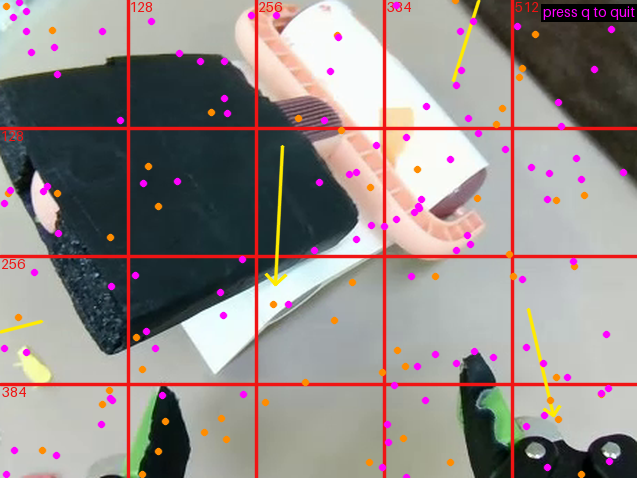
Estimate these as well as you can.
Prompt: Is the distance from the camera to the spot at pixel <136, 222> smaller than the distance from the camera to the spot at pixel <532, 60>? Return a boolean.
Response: true

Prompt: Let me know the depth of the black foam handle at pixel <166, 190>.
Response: Depth: 118 mm.

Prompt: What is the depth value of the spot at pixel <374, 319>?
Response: Looks like 240 mm.

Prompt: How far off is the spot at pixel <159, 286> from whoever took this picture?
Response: Approximately 104 mm.

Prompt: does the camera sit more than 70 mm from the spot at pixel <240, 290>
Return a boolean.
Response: true

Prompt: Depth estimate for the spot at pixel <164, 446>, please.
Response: It's 111 mm away.

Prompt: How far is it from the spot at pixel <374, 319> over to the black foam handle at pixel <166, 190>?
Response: ~147 mm

